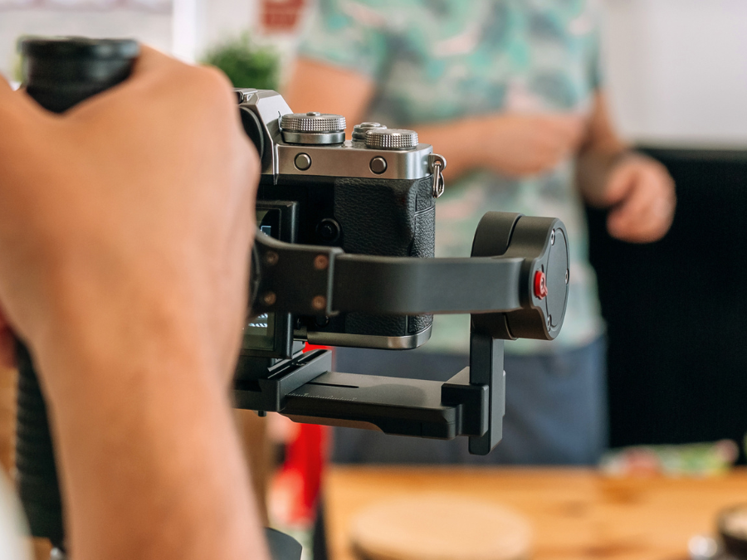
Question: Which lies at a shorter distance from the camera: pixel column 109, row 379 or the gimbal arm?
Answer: Pixel column 109, row 379

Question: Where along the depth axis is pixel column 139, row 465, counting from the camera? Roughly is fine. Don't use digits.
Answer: Thirty-three centimetres

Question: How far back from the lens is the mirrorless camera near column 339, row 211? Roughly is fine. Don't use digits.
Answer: Forty-one centimetres

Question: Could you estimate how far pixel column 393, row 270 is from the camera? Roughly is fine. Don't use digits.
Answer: Thirty-eight centimetres

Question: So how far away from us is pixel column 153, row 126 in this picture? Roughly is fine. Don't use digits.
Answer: Thirty-three centimetres

